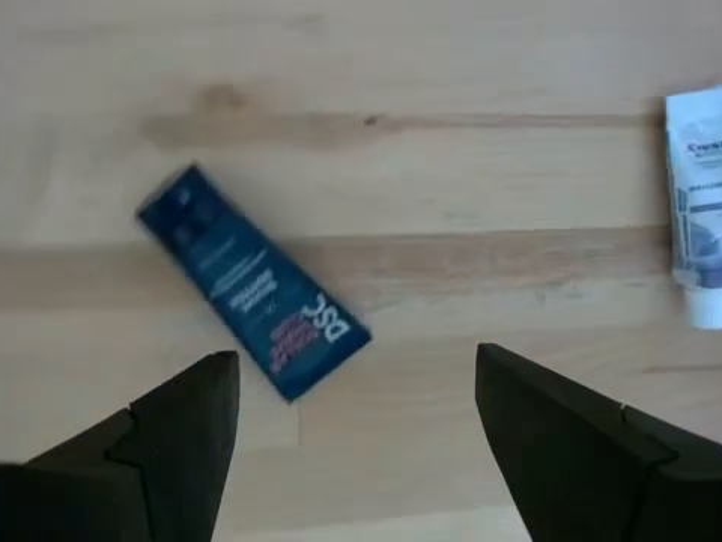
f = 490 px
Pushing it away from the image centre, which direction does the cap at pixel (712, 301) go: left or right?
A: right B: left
A
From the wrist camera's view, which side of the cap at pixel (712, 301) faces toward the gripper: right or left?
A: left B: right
A
